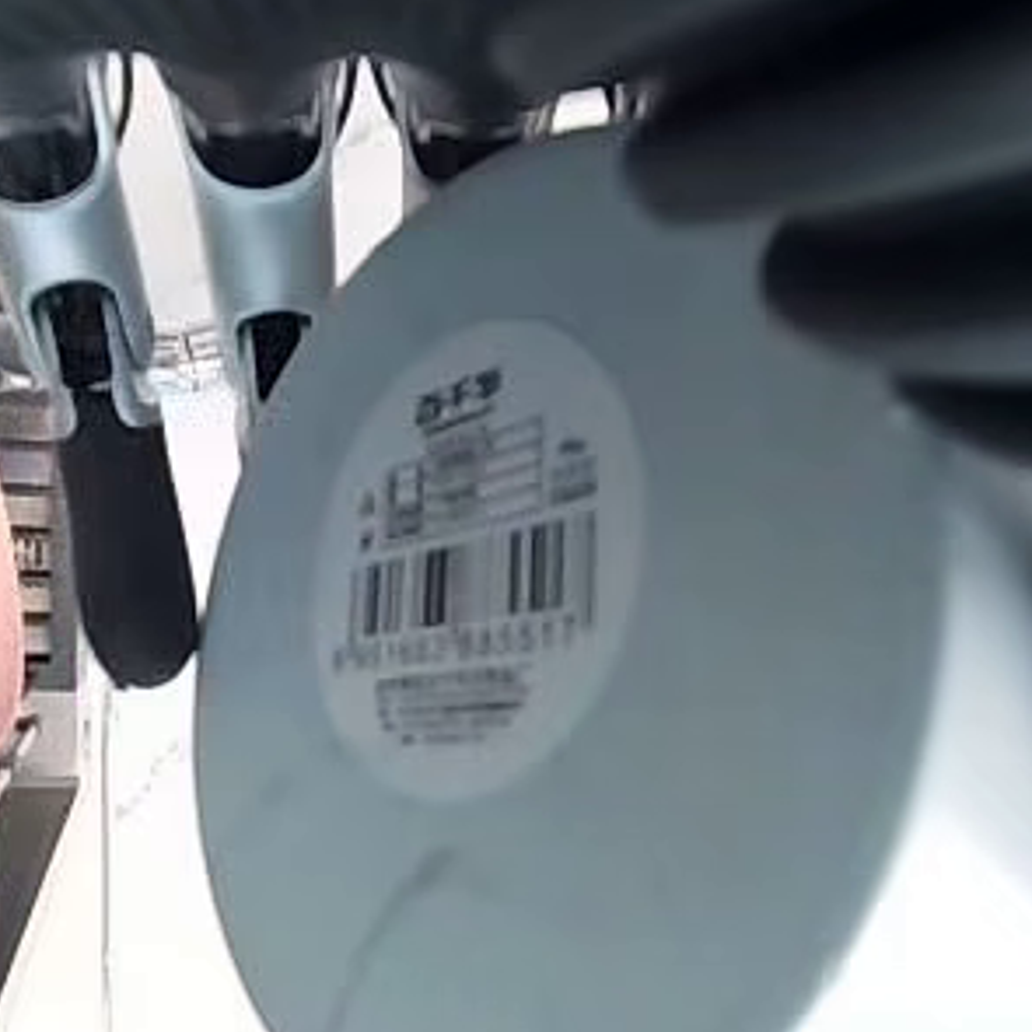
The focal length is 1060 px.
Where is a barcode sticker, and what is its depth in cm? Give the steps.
Position in the image: (484, 526)
Endpoints: (435, 794), (524, 323)
Apparent size = √((524 - 435)² + (794 - 323)²) = 479 px
Physical size ≈ 4.4 cm
Distance from the camera = focal length · physical size / apparent size = 1060 · 4.4 / 479 = 9.7 cm
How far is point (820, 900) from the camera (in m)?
0.064
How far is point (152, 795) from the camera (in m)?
0.873
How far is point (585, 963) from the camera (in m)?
0.080
